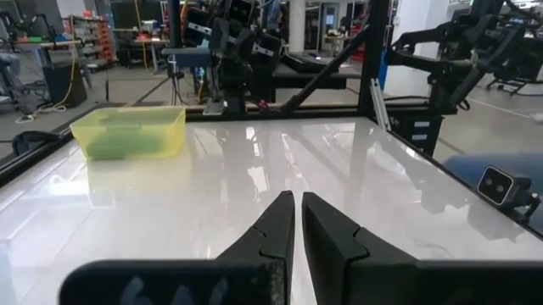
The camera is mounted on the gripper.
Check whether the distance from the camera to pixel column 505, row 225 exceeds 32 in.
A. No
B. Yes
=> A.
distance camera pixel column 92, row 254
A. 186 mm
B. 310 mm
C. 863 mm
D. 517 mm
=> B.
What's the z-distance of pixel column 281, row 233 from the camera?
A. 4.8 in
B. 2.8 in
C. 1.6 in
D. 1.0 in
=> B.
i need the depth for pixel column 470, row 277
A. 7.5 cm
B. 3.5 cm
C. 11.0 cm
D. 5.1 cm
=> B.
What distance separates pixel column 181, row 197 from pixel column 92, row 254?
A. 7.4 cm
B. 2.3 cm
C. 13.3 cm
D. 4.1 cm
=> C.
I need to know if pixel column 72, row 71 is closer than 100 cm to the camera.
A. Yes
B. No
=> B.
